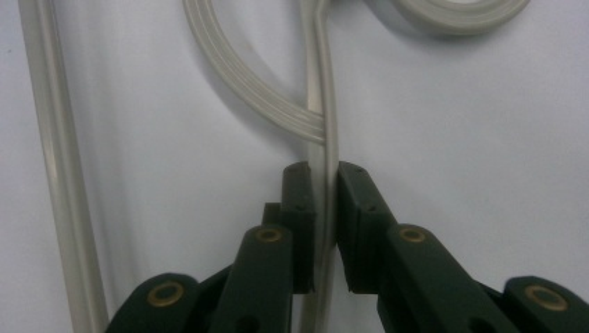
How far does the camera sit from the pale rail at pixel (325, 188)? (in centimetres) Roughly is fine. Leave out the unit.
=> 9
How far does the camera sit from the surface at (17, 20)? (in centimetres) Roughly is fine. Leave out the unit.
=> 10
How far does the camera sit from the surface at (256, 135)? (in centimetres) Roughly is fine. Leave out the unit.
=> 10
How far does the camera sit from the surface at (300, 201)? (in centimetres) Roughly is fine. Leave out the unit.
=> 7
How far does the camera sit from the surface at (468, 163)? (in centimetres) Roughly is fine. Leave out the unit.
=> 11
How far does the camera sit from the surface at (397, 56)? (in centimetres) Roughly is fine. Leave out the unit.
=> 12
